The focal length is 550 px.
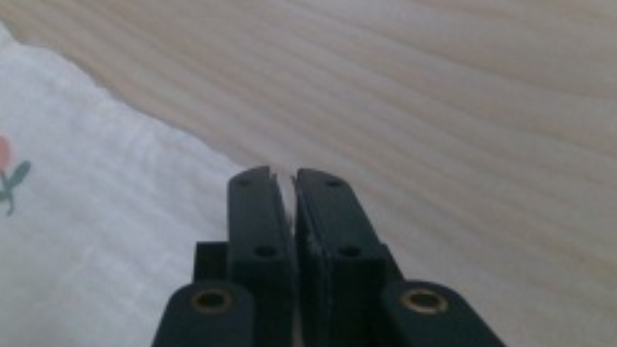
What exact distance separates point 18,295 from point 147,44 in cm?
8.5

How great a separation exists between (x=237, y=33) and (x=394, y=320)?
4.74 inches

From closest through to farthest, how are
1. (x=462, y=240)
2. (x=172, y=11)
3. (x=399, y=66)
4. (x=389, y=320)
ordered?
(x=389, y=320)
(x=462, y=240)
(x=399, y=66)
(x=172, y=11)

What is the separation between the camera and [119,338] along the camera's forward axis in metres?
0.117

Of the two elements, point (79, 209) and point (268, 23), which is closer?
point (79, 209)

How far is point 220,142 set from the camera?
0.475ft

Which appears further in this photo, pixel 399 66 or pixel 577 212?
pixel 399 66

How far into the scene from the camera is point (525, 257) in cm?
12.3

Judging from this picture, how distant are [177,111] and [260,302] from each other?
0.294 feet

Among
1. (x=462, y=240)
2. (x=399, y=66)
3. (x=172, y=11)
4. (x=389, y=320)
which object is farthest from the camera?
(x=172, y=11)

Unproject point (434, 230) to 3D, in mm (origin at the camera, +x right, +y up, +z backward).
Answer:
(28, -13, -128)

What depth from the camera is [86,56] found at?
0.167m

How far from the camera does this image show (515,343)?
11.4cm

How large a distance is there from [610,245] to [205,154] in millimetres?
95

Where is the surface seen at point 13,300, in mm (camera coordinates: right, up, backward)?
(-71, -31, -123)

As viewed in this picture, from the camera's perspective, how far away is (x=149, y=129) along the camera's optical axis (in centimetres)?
14.9

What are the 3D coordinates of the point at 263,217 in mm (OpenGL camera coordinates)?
(-7, -7, -86)

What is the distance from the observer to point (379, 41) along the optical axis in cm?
16.1

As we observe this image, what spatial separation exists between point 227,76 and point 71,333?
0.268 ft

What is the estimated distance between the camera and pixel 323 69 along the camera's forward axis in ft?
0.514

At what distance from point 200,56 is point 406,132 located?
6.5 centimetres

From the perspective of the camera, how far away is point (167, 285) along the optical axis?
4.86 inches

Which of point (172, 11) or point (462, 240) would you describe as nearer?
point (462, 240)
